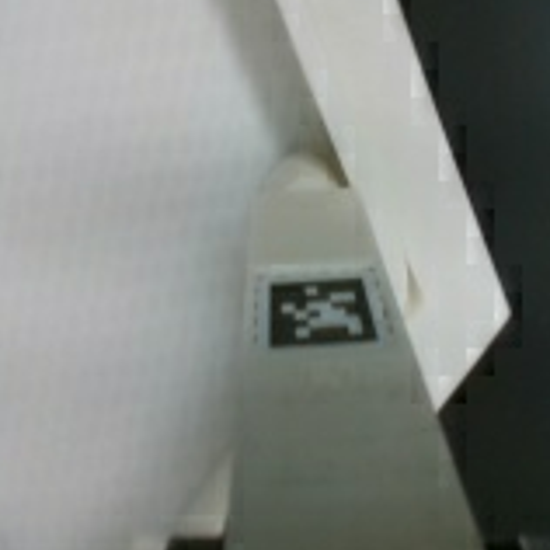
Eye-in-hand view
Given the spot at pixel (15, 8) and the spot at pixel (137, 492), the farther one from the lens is the spot at pixel (137, 492).
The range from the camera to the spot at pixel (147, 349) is 19.4 centimeters.
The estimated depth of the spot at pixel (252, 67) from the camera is 18.0 centimeters.
